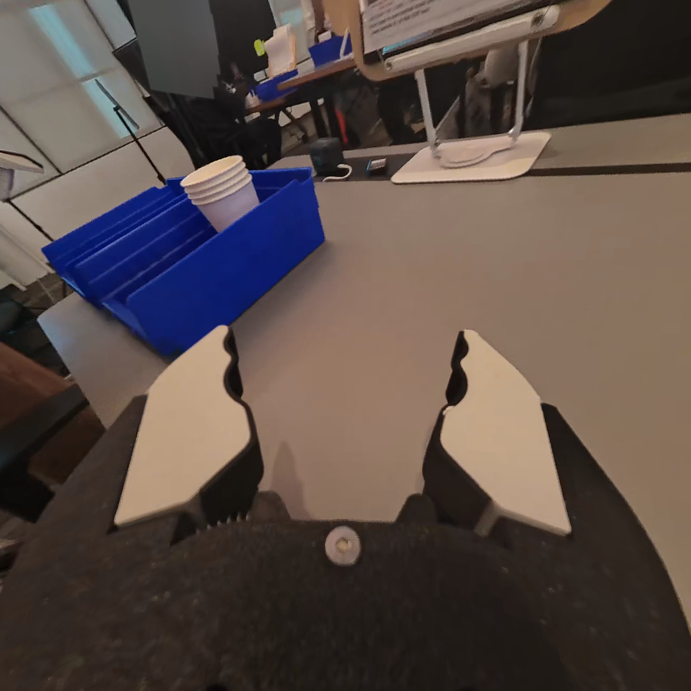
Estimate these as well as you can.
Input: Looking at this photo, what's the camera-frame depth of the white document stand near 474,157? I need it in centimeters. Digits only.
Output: 48
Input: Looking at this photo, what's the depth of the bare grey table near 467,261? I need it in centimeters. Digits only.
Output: 33
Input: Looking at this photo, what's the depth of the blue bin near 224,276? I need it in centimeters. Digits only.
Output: 34
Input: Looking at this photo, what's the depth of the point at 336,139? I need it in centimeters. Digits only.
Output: 63
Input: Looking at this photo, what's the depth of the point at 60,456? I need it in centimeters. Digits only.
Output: 72
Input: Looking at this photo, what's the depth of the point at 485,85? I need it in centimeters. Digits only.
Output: 140
